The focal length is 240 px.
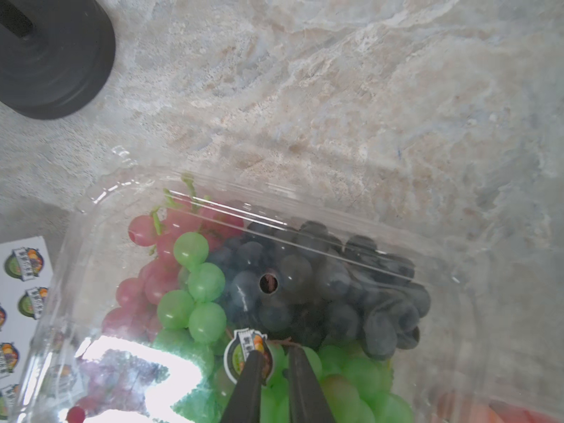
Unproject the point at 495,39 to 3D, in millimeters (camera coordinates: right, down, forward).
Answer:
(171, -128, 203)

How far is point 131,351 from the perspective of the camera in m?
0.126

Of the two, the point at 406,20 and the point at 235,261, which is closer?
the point at 235,261

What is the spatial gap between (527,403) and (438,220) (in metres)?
0.131

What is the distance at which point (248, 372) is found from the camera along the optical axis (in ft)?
0.249

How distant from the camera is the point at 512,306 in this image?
175mm

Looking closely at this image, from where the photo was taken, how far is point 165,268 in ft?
0.450

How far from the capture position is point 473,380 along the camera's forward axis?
0.166 metres

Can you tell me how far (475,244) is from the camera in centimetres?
18.1

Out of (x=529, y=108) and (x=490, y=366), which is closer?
(x=490, y=366)

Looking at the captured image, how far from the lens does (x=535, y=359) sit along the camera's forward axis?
16.9cm

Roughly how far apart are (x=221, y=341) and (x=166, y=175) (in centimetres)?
13.6

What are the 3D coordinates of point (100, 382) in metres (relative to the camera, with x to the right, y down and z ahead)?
(-0.102, 0.089, 0.125)

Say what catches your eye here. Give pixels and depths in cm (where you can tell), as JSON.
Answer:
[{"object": "round sticker", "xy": [243, 353]}, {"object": "large fruit box", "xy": [312, 256], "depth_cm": 12.7}]

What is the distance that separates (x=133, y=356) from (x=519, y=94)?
0.320 meters

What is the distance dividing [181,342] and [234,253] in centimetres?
5.1

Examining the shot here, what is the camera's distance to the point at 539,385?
16.6 centimetres

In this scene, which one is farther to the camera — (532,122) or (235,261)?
(532,122)
